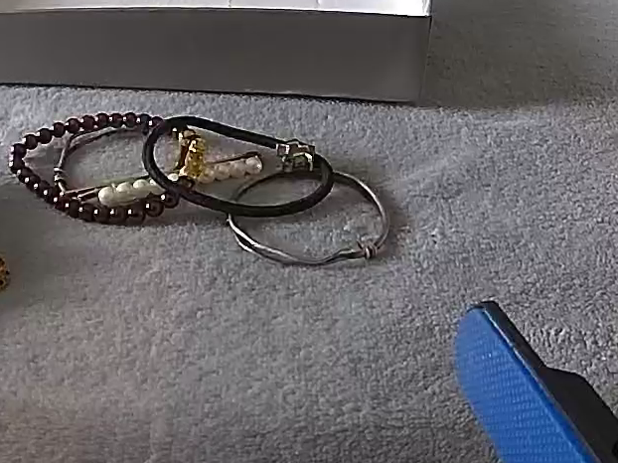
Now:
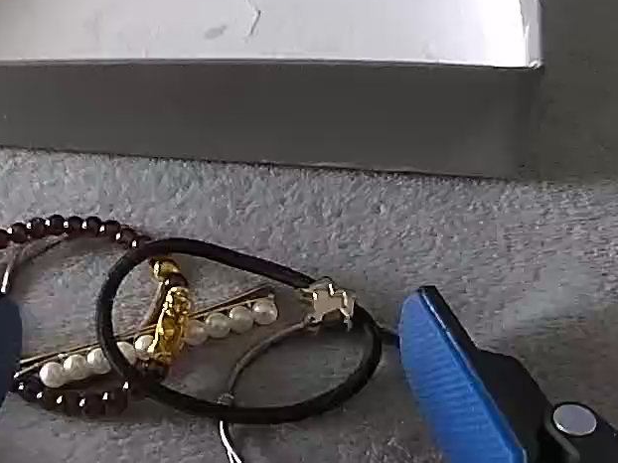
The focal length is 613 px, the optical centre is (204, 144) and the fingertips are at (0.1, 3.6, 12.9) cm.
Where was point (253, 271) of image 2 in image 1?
[245, 139]
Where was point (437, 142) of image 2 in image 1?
[362, 72]
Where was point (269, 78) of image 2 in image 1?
[247, 23]
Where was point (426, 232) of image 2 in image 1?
[359, 129]
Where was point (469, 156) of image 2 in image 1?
[386, 84]
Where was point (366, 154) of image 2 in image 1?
[315, 82]
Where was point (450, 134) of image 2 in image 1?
[373, 64]
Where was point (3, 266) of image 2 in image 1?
[58, 149]
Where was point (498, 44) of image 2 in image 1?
[403, 11]
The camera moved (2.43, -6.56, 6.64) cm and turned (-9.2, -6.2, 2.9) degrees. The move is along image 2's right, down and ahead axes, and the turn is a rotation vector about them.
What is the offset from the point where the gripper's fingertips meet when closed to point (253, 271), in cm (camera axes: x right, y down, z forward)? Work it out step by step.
Same point in image 1: (245, 139)
Lens distortion: small
Corrected for the turn = (245, 139) rotated by (9.2, 6.2, -2.9) degrees = (311, 35)
Disparity in y = 35 - 271 = -236 px
Pixels from centre = 35 - 144 = -109 px
Depth = (focal length * move down - pixels from centre * move ahead) / disparity = (613 * (-6.56) - (-109) * 6.64) / (-236) = (-4021.28 - (-723.76)) / (-236) = -3297.52 / (-236) = 14.0 cm
Right of the camera = (x - centre x) * depth / focal length = (253 - 204) * 14.0 / 613 = 1.1 cm
Down from the camera = (y - centre y) * depth / focal length = (271 - 144) * 14.0 / 613 = 2.9 cm
From the fingertips = (right, down, depth) - fingertips = (1.1, 2.9, 14.0) - (0.1, 3.6, 12.9) = (1.0, -0.7, 1.1) cm
Between the fingers? maybe
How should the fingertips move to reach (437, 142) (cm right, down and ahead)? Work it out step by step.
Same point in image 1: (362, 72)
Lens distortion: small
Corrected for the turn = (362, 72) rotated by (9.2, 6.2, -2.9) degrees = (435, -45)
Disparity in y = -45 - 142 = -187 px
Pixels from centre = -45 - 144 = -189 px
Depth = (focal length * move down - pixels from centre * move ahead) / disparity = (613 * (-6.56) - (-189) * 6.64) / (-187) = (-4021.28 - (-1254.96)) / (-187) = -2766.32 / (-187) = 14.8 cm
Right of the camera: about 5.9 cm
Down from the camera: about -0.1 cm
From the fingertips = (right, down, depth) - fingertips = (5.9, -0.1, 14.8) - (0.1, 3.6, 12.9) = (5.8, -3.7, 1.9) cm
Between the fingers? no
